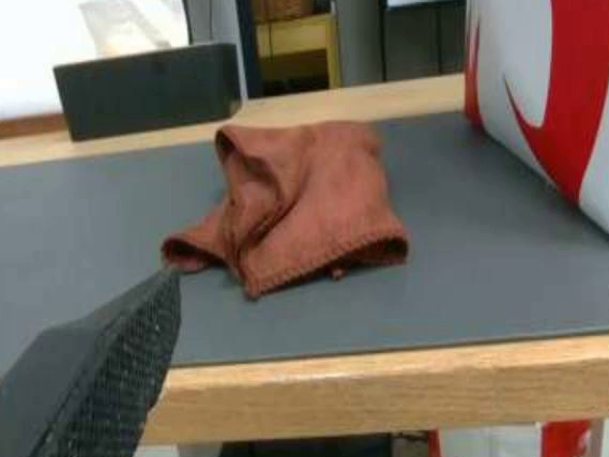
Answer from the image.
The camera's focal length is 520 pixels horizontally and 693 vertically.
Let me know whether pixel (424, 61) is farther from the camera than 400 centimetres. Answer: no
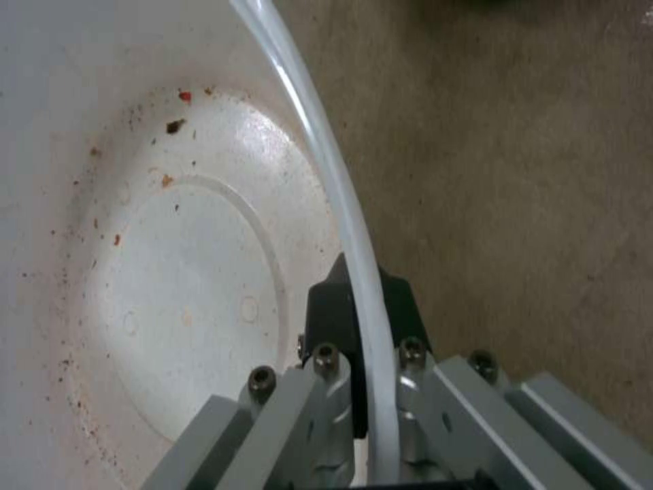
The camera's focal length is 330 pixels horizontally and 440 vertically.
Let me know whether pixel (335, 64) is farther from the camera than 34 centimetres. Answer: yes
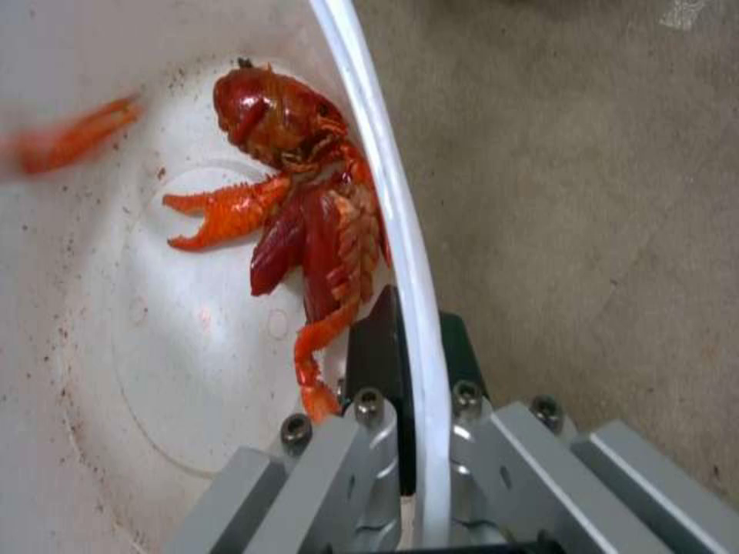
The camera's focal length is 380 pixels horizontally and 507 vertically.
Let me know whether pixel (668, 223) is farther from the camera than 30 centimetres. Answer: yes
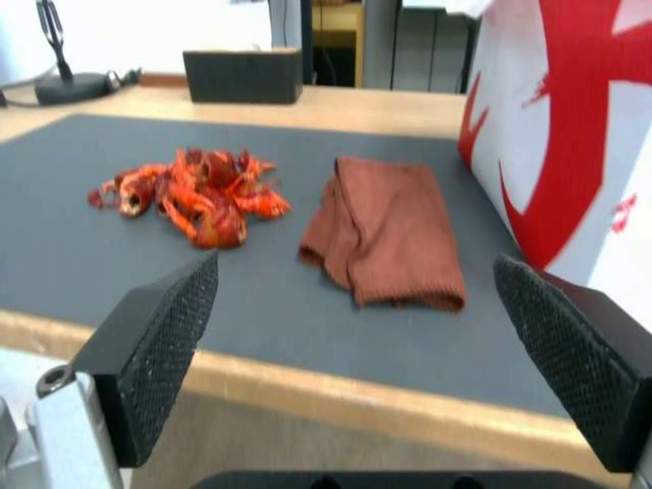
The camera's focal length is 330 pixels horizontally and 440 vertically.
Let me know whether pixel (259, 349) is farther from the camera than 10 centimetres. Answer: yes
